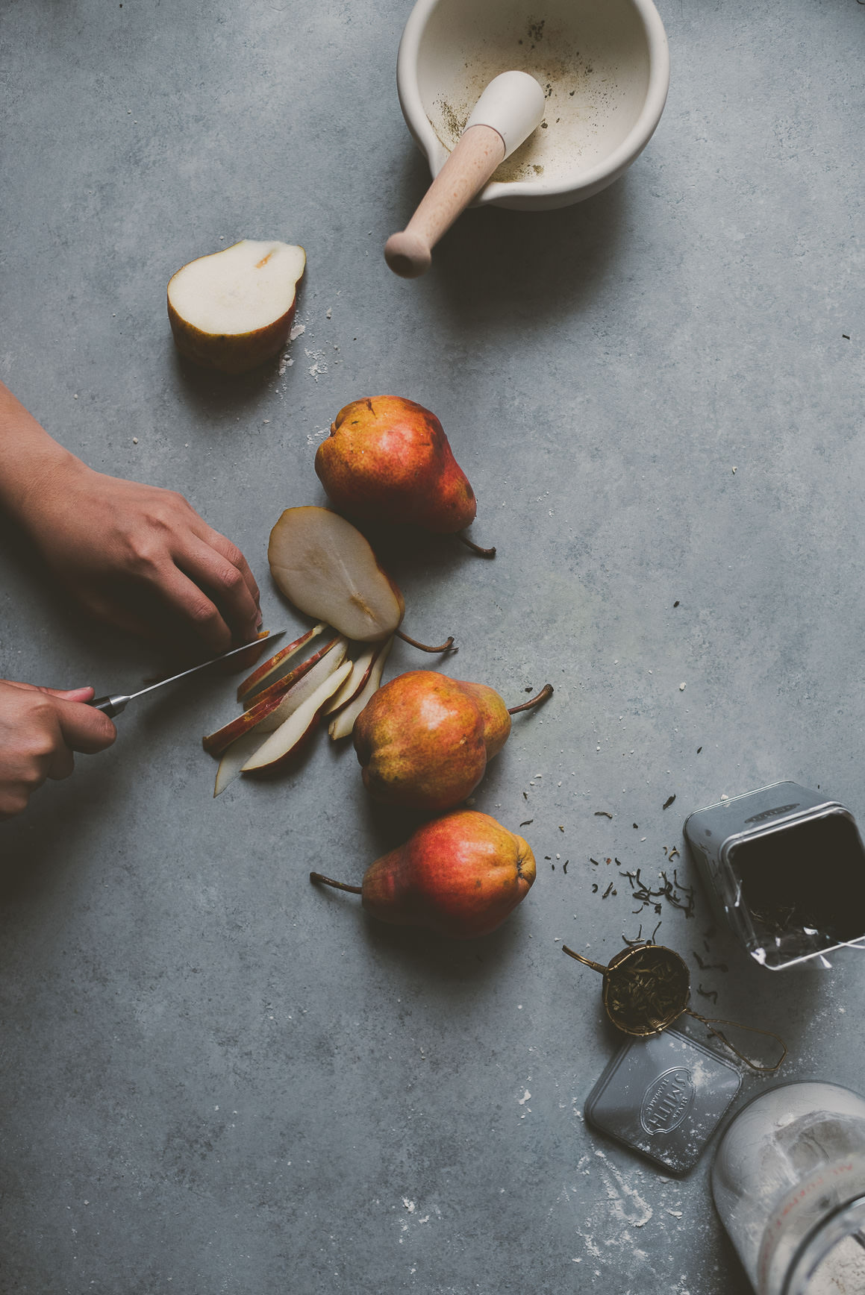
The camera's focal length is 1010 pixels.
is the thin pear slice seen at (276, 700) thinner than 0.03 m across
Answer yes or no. Yes.
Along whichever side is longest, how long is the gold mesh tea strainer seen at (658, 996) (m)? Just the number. 0.126
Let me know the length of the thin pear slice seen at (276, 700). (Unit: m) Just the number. 0.093
